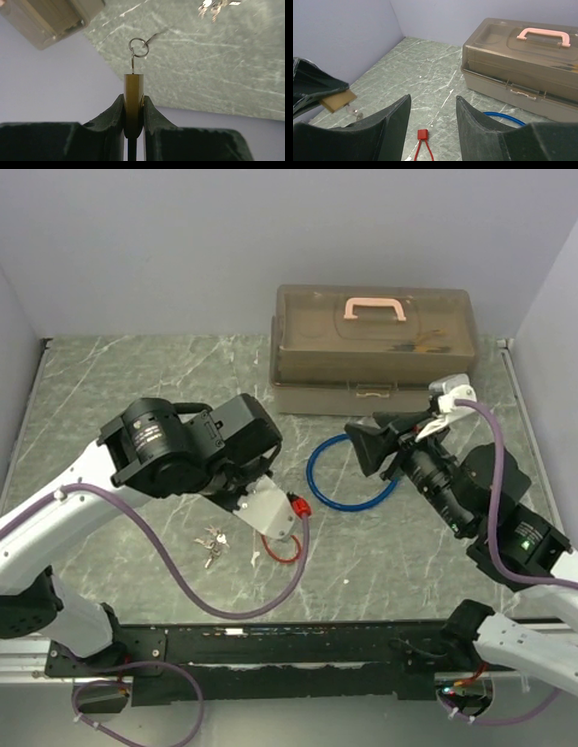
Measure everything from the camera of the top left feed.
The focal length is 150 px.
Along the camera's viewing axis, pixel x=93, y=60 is 71 cm out.
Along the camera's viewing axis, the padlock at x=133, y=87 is 10 cm out.
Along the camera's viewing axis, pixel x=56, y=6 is 38 cm out.
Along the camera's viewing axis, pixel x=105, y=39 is 62 cm out.
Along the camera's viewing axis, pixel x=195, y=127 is 64 cm out.
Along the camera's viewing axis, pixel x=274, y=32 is 31 cm out.
